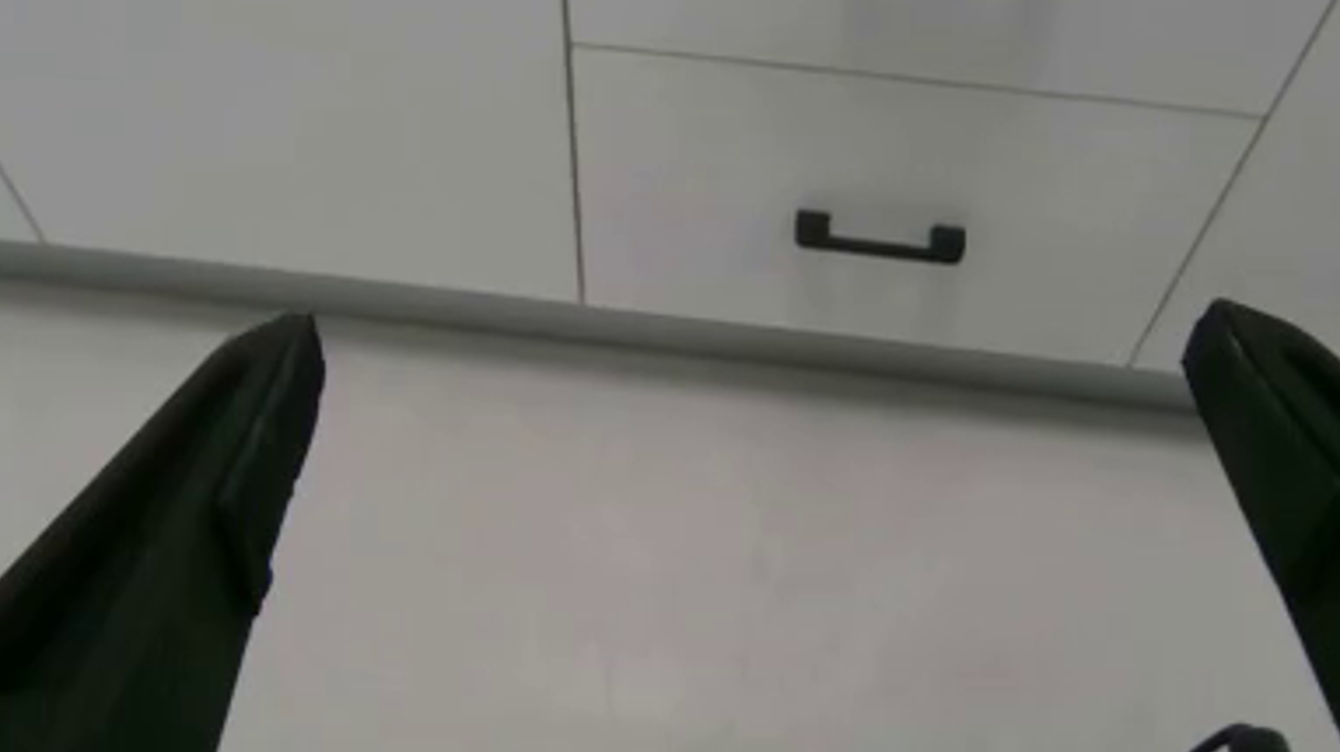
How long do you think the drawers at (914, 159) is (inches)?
13.7 in
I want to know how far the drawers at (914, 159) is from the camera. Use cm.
62.7 cm
